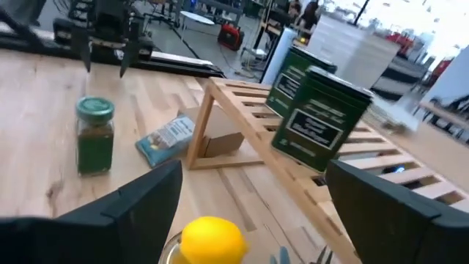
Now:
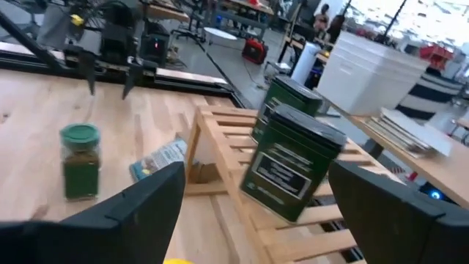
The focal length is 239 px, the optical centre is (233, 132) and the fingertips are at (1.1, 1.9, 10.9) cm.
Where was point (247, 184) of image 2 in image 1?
[279, 141]
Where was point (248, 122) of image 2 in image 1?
[261, 94]
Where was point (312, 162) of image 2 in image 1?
[345, 114]
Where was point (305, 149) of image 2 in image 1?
[339, 102]
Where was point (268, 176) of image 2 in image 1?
[301, 131]
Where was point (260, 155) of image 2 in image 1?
[295, 112]
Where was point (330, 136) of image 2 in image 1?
[360, 90]
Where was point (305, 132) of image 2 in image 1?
[340, 87]
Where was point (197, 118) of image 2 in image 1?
[211, 89]
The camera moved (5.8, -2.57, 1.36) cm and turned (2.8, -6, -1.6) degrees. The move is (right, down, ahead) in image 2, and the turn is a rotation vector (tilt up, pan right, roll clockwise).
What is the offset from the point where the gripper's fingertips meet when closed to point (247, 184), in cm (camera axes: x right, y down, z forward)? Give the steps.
Same point in image 1: (279, 141)
Lens distortion: small
Corrected for the turn = (279, 141) rotated by (-2.8, 6, 1.6) degrees = (305, 155)
Disparity in x = 305 - 247 = 58 px
Pixels from centre = 305 - 233 = 72 px
Depth = (focal length * move right - pixels from centre * move ahead) / disparity = (239 * 5.8 - 72 * 1.36) / 58 = (1386.2 - 97.92) / 58 = 1288.28 / 58 = 22.2 cm
Right of the camera = (x - centre x) * depth / focal length = (247 - 233) * 22.2 / 239 = 1.3 cm
Down from the camera = (y - centre y) * depth / focal length = (184 - 132) * 22.2 / 239 = 4.8 cm
Offset = (right, down, depth) - fingertips = (1.3, 4.8, 22.2) - (1.1, 1.9, 10.9) = (0.2, 2.9, 11.3) cm
Between the fingers? no
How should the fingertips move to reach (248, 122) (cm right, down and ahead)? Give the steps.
Same point in image 1: (261, 94)
Lens distortion: small
Corrected for the turn = (261, 94) rotated by (-2.8, 6, 1.6) degrees = (287, 106)
Disparity in x = 287 - 248 = 39 px
Pixels from centre = 287 - 233 = 54 px
Depth = (focal length * move right - pixels from centre * move ahead) / disparity = (239 * 5.8 - 54 * 1.36) / 39 = (1386.2 - 73.44) / 39 = 1312.76 / 39 = 33.7 cm
Right of the camera = (x - centre x) * depth / focal length = (248 - 233) * 33.7 / 239 = 2.1 cm
Down from the camera = (y - centre y) * depth / focal length = (122 - 132) * 33.7 / 239 = -1.4 cm
Offset = (right, down, depth) - fingertips = (2.1, -1.4, 33.7) - (1.1, 1.9, 10.9) = (1.0, -3.3, 22.8) cm
Between the fingers? no
